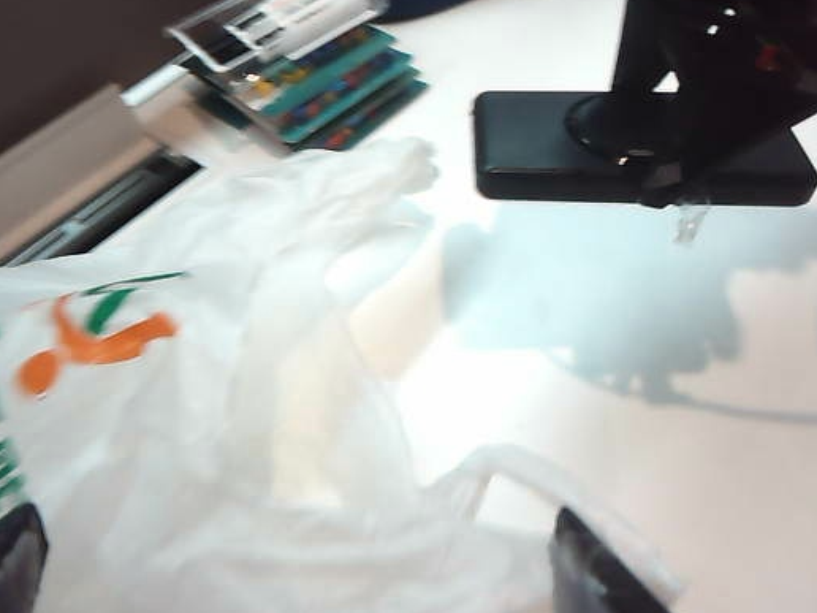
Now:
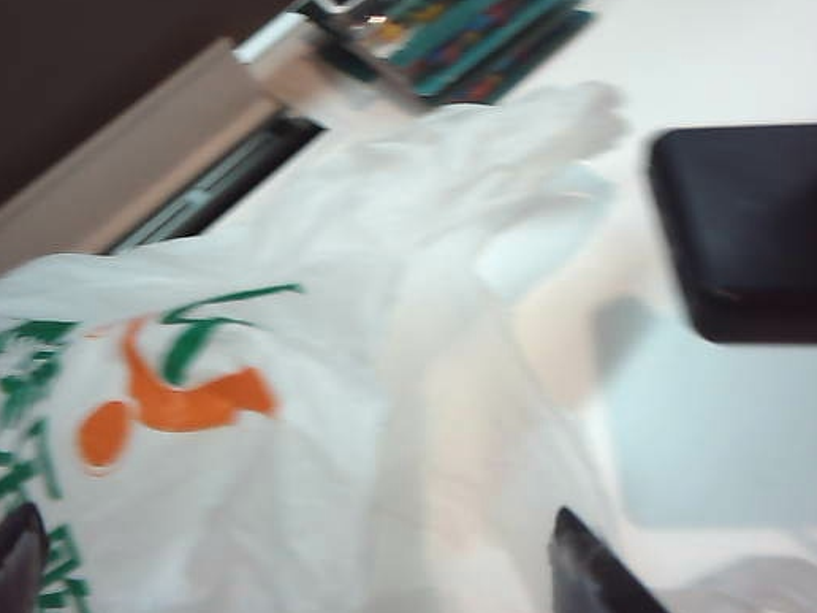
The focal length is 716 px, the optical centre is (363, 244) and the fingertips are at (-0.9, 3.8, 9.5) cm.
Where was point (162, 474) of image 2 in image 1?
[88, 393]
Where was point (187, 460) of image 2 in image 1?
[108, 381]
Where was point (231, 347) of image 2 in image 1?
[143, 304]
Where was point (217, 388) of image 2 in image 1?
[131, 333]
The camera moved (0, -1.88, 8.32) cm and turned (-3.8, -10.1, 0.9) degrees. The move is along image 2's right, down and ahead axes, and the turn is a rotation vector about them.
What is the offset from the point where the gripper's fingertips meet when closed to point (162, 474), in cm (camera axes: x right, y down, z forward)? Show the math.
In image 1: (88, 393)
Lens distortion: small
With the camera's turn undone = (88, 393) rotated by (3.8, 10.1, -0.9) degrees = (229, 341)
Disparity in y = 341 − 474 = -133 px
Pixels from centre = 341 − 244 = 97 px
Depth = (focal length × move down − pixels from centre × move ahead) / disparity = (716 × (-1.88) − 97 × 8.32) / (-133) = (-1346.08 − 807.04) / (-133) = -2153.12 / (-133) = 16.2 cm
Right of the camera = (x − centre x) × depth / focal length = (162 − 363) × 16.2 / 716 = -4.5 cm
Down from the camera = (y − centre y) × depth / focal length = (474 − 244) × 16.2 / 716 = 5.2 cm
Offset = (right, down, depth) − fingertips = (-4.5, 5.2, 16.2) − (-0.9, 3.8, 9.5) = (-3.6, 1.4, 6.7) cm
Between the fingers? no
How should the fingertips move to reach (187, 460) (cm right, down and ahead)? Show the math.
In image 1: (108, 381)
Lens distortion: small
With the camera's turn undone = (108, 381) rotated by (3.8, 10.1, -0.9) degrees = (247, 330)
Disparity in y = 330 − 460 = -130 px
Pixels from centre = 330 − 244 = 86 px
Depth = (focal length × move down − pixels from centre × move ahead) / disparity = (716 × (-1.88) − 86 × 8.32) / (-130) = (-1346.08 − 715.52) / (-130) = -2061.6 / (-130) = 15.9 cm
Right of the camera = (x − centre x) × depth / focal length = (187 − 363) × 15.9 / 716 = -3.9 cm
Down from the camera = (y − centre y) × depth / focal length = (460 − 244) × 15.9 / 716 = 4.8 cm
Offset = (right, down, depth) − fingertips = (-3.9, 4.8, 15.9) − (-0.9, 3.8, 9.5) = (-3.0, 1.0, 6.4) cm
Between the fingers? no
